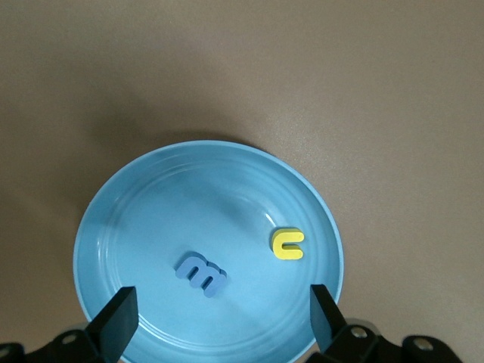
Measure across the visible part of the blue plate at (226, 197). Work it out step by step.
True size ≈ 19.2 cm
Opposite edges: (73, 251), (342, 251)
Apparent size = 342 − 73 = 269 px
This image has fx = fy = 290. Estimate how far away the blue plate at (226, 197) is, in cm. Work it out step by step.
Distance from the camera = focal length × true size / apparent size = 290 × 19.2 / 269 = 20.7 cm
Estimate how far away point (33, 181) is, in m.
0.222
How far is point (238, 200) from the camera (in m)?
0.225
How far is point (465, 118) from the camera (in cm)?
22.2
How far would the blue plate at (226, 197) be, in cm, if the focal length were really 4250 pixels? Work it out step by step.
Distance from the camera = focal length × true size / apparent size = 4250 × 19.2 / 269 = 303.3 cm
